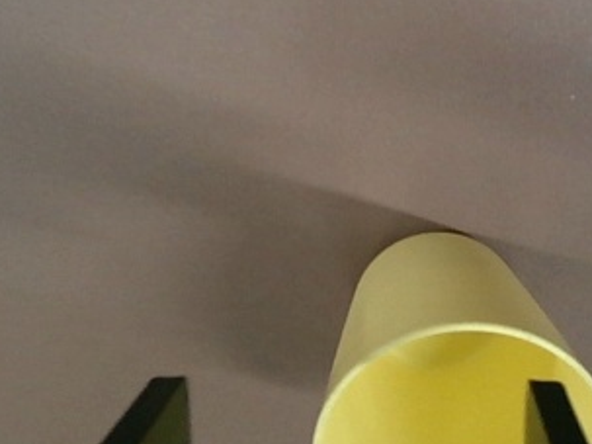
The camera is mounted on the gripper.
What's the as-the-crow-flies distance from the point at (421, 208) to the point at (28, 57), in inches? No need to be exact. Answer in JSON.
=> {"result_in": 5}
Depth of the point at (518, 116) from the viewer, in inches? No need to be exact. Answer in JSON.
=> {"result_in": 9}
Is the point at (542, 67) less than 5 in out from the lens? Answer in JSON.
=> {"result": false}
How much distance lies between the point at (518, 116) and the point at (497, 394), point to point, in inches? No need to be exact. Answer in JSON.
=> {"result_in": 4}
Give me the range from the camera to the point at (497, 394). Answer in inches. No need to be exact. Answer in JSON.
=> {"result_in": 10}
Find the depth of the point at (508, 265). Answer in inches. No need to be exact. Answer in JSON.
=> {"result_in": 10}
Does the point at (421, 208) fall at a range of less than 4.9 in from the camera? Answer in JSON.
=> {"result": false}
